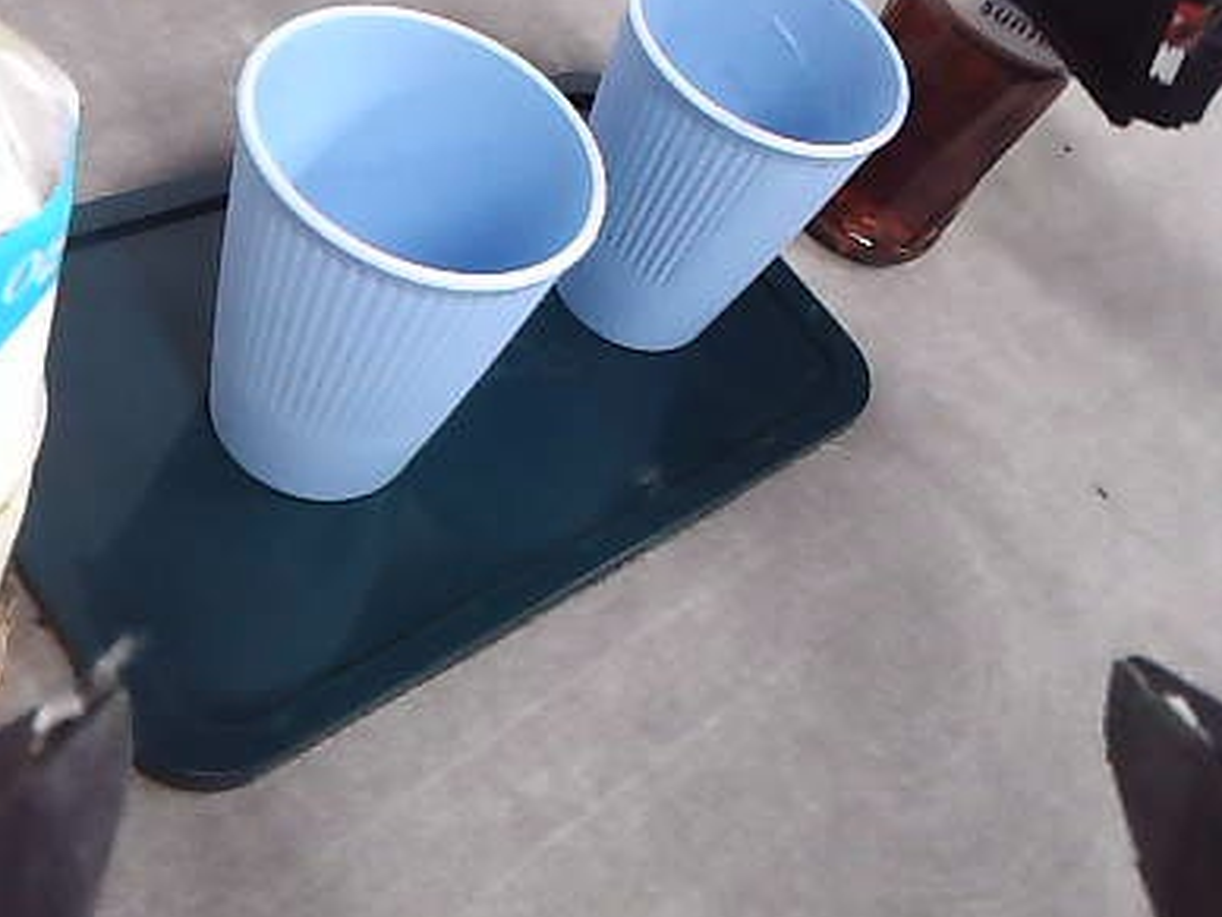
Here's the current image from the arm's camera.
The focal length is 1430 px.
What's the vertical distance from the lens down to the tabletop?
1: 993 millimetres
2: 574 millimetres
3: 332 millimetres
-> 3: 332 millimetres
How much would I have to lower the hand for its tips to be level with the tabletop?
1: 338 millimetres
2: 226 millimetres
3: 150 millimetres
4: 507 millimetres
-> 2: 226 millimetres
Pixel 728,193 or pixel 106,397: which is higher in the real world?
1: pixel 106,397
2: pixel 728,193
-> 2: pixel 728,193
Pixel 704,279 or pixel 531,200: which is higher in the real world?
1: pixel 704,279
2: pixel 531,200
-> 2: pixel 531,200
